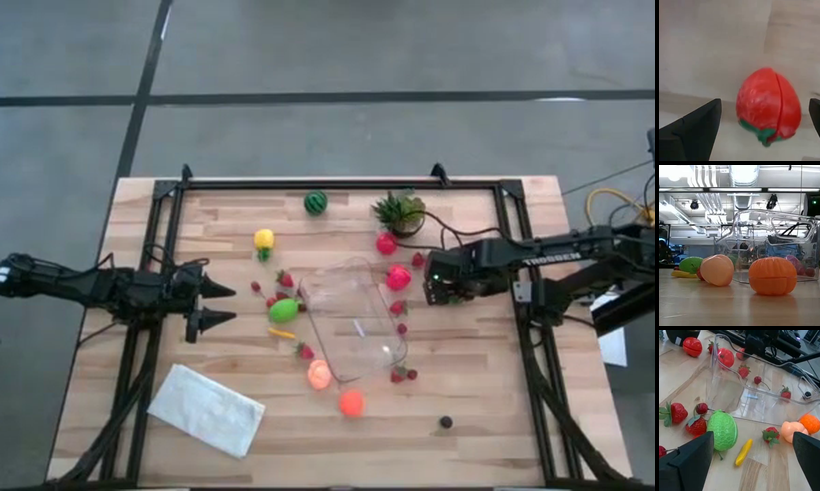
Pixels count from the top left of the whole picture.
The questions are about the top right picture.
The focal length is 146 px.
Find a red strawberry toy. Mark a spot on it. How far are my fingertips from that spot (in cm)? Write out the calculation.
Where the fingertips would meet: at (770, 105), depth ≈ 10.9 cm
Red strawberry toy: at (769, 107), depth ≈ 8.4 cm
Ahead = object depth − fingertip depth = 8.4 − 10.9 = -2.5 cm
Right of the fingertips ≈ -0.3 cm
Down from the fingertips ≈ -0.3 cm
Distance = √(ahead² + right² + down²) = √((-2.5)² + (-0.3)² + (-0.3)²) = 2.5 cm
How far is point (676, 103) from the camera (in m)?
0.122
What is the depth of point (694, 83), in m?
0.117
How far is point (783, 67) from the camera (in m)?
0.115
